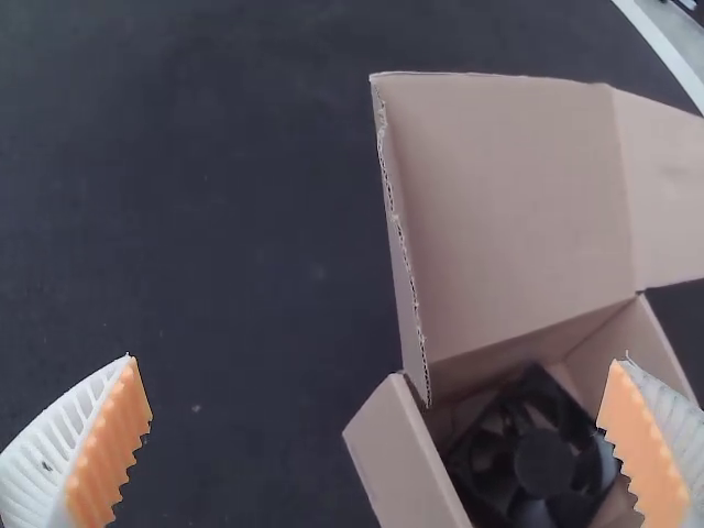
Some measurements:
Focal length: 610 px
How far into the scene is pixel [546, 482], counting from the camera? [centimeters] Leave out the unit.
31.8
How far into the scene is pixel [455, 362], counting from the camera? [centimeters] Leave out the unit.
28.6
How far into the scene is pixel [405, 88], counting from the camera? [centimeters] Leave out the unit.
25.6
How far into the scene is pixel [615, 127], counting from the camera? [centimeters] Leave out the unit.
31.7
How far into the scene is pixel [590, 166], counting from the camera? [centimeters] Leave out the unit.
30.7
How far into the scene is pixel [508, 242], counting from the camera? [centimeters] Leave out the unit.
28.4
